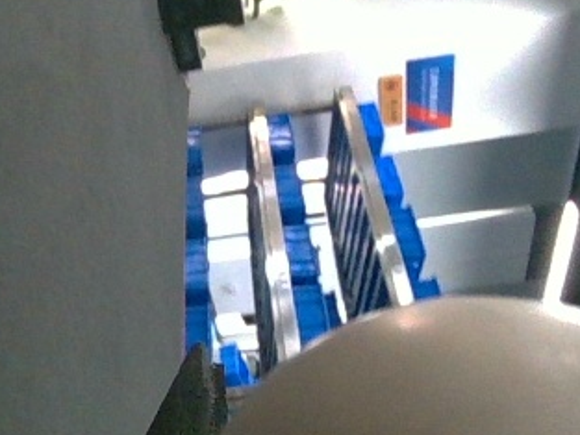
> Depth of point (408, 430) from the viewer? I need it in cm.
Close to 7.5cm.
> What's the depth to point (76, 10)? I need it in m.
Around 0.646m.
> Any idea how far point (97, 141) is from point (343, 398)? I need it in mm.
Around 628mm.
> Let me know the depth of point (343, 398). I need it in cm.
7.9cm, roughly.
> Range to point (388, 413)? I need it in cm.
Depth: 7.6cm.
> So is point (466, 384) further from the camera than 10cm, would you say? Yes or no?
no
